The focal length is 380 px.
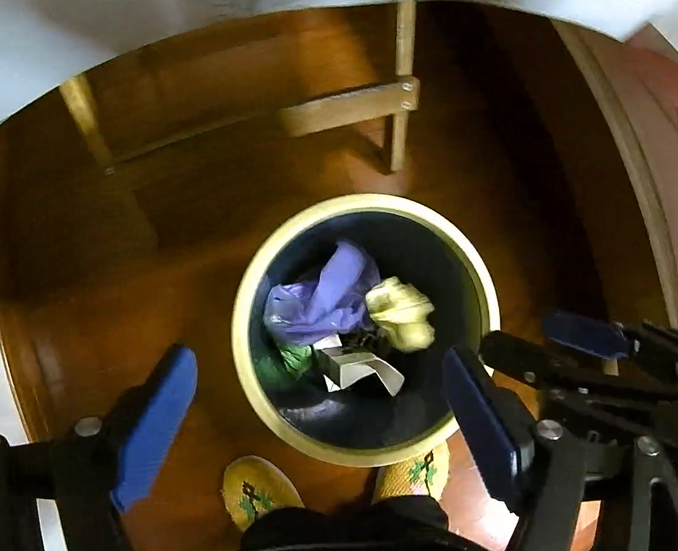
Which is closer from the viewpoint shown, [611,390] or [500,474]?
[500,474]

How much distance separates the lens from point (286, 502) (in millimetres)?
489

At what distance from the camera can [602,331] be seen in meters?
0.173

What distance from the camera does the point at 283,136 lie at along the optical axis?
437 millimetres

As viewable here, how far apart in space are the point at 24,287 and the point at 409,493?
68.8cm

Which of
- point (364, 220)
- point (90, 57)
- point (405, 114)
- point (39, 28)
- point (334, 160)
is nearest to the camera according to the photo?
point (39, 28)

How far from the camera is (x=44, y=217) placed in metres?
0.490

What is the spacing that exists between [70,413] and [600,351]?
672 millimetres

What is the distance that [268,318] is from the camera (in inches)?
15.70

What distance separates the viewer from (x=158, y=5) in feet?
0.250

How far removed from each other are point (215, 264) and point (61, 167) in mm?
333

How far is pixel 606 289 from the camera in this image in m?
0.505

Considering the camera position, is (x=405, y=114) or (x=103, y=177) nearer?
(x=103, y=177)

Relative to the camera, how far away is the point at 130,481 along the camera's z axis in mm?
65

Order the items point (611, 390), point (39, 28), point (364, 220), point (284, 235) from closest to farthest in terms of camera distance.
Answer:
1. point (39, 28)
2. point (611, 390)
3. point (284, 235)
4. point (364, 220)

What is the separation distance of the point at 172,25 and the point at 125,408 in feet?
0.354

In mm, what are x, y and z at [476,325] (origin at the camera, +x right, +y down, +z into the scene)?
(134, 50, 354)

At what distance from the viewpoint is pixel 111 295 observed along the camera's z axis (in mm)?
504

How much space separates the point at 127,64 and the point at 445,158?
1.994 feet

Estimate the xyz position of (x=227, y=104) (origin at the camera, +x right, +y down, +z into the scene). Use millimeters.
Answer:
(-186, -287, 578)

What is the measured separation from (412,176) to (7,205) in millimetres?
708

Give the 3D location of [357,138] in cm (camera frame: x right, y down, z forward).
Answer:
(3.1, -21.8, 58.3)
